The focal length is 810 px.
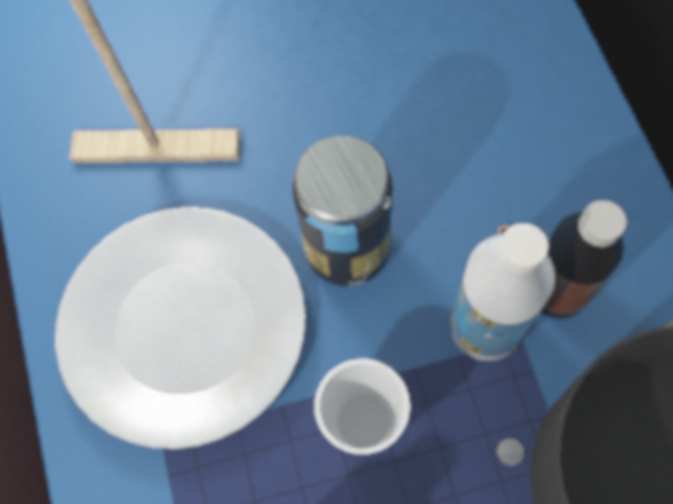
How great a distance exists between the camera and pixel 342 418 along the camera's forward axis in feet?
2.241

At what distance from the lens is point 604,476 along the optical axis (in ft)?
2.154

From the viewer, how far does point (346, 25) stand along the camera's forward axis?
83.2 cm

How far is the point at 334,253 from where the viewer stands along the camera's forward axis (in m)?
0.650

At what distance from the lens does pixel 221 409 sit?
683 millimetres

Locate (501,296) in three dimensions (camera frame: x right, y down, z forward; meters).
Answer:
(0.115, 0.031, 0.562)

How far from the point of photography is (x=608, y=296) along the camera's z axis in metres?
0.716

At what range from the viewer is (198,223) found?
741 millimetres

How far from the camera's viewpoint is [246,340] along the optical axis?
71.3 cm

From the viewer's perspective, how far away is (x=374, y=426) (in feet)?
2.230
